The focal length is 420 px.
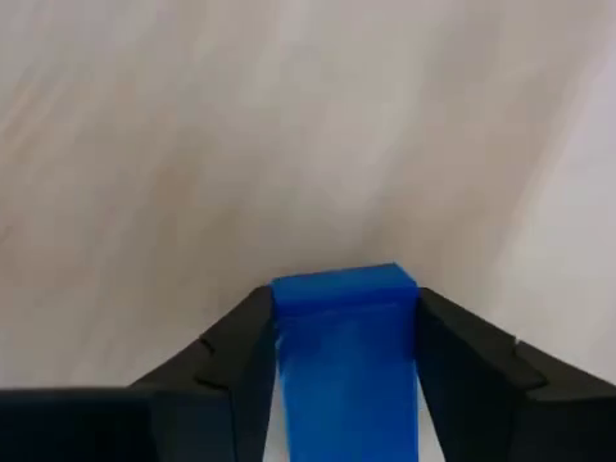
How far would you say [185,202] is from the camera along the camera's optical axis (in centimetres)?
11.0

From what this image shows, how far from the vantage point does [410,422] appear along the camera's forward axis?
0.107 m

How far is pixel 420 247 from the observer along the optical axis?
0.127 m

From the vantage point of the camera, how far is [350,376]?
0.102 m

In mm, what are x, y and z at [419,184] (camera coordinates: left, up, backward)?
(-33, 14, -124)

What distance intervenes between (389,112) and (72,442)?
4.22 inches

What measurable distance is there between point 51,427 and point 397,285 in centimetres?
7.8

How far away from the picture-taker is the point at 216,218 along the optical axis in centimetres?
11.2

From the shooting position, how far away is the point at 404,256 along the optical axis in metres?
0.126

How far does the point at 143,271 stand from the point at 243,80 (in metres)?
0.057

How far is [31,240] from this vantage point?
103 mm

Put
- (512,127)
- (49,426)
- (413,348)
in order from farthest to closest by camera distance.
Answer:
(512,127), (413,348), (49,426)

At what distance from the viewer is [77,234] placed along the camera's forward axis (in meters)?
0.105

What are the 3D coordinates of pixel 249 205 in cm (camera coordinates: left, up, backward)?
(1.6, 0.7, -11.4)

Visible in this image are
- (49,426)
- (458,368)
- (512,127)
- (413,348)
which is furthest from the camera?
(512,127)

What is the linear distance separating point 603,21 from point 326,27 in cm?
8.9

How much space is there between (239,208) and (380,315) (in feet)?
0.152

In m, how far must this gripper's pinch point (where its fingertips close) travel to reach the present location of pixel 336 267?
0.015

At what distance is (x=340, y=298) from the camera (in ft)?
0.323

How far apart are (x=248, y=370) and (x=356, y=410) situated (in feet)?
0.155

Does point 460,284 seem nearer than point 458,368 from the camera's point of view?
No

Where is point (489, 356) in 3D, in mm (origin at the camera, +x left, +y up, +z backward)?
(-30, -21, -69)

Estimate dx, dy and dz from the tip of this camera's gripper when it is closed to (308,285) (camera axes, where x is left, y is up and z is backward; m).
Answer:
(0.009, 0.006, 0.005)

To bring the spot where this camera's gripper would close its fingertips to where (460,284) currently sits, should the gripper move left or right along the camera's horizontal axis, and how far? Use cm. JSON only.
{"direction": "right", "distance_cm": 3.9}

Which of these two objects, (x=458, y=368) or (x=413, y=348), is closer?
(x=458, y=368)

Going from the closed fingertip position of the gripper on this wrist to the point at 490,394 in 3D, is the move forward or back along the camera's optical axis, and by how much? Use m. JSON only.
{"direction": "back", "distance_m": 0.043}
